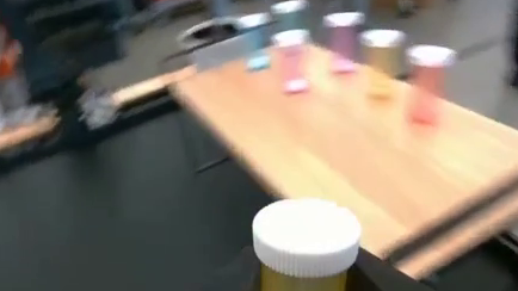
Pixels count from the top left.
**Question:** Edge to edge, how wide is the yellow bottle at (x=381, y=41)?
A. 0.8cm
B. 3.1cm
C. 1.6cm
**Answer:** B

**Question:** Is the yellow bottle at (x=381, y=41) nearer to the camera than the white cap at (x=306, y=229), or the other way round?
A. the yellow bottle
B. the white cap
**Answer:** B

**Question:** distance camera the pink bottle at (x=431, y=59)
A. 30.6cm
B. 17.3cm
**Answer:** A

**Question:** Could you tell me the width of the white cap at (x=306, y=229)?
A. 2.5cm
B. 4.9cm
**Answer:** A

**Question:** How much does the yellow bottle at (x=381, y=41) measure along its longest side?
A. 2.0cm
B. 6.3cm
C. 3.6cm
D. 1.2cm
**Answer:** B

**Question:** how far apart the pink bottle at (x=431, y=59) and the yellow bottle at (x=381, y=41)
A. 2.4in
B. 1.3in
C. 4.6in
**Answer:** A

